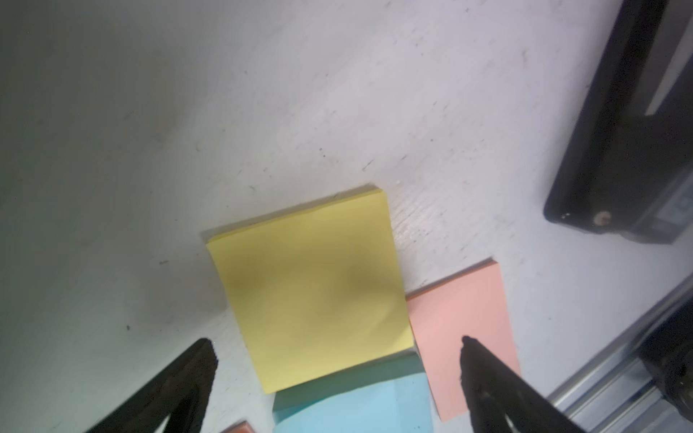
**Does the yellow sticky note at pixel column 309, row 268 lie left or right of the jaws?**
left

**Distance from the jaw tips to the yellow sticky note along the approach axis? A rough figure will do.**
0.03 m

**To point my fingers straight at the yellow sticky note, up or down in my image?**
up

